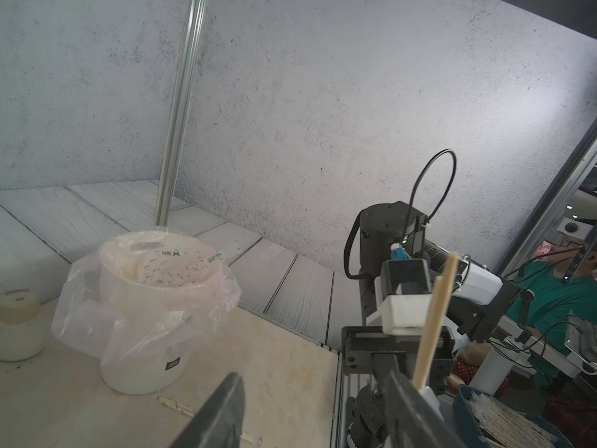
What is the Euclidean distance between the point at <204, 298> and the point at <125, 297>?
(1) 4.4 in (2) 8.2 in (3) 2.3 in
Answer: 1
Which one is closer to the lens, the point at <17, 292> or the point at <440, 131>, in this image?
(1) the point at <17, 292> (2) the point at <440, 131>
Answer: 1
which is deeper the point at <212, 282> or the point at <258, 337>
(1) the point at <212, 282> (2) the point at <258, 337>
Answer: 2
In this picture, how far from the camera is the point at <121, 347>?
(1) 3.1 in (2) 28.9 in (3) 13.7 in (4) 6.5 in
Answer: 3
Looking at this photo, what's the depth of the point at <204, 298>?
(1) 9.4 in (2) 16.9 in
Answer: 2
